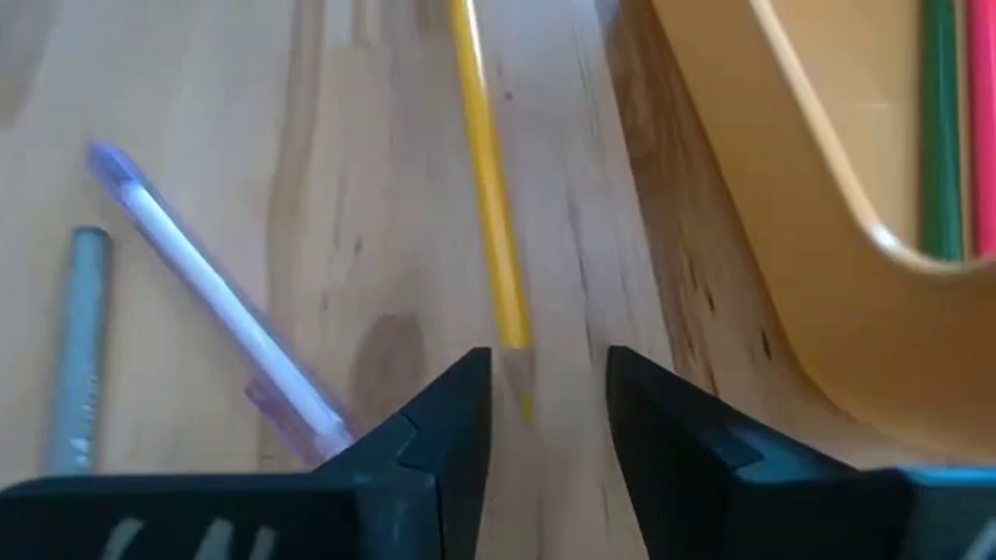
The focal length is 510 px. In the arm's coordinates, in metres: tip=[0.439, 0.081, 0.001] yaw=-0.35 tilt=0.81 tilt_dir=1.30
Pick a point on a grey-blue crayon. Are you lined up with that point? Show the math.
Grey-blue crayon: pixel (84, 297)
Going straight down, the gripper lands at: (556, 373)
Gap right in the image ≈ -0.118 m
Gap up in the image ≈ 0.021 m
Image right, in the arm's axes = (cos(yaw), sin(yaw)) = (cos(-0.35), sin(-0.35)) = (0.939, -0.343)
Image up, in the arm's axes = (-sin(yaw), cos(yaw)) = (0.343, 0.939)
Move = gap right × image right + gap up × image up = -0.118 × (0.939, -0.343) + 0.021 × (0.343, 0.939) = (-0.104, 0.060) m
Goal = tip + move = (0.439, 0.081) + (-0.104, 0.060) = (0.335, 0.141) m
Length of the move = √((-0.104)² + 0.060²) = 0.120 m
Lined up (within 0.02 m)? 0.120 ≥ 0.02, so no
